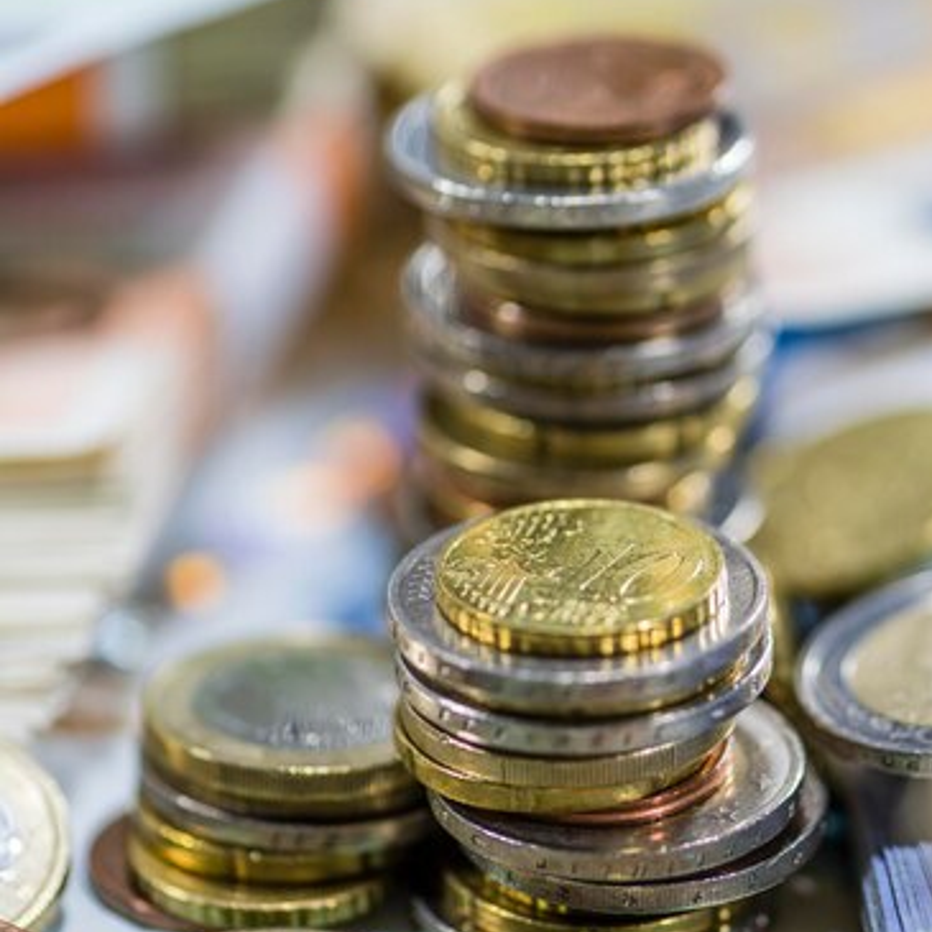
<question>The pile of coin located at (578, 279) — how wide is it in reality, in centimeters?</question>
<answer>3</answer>
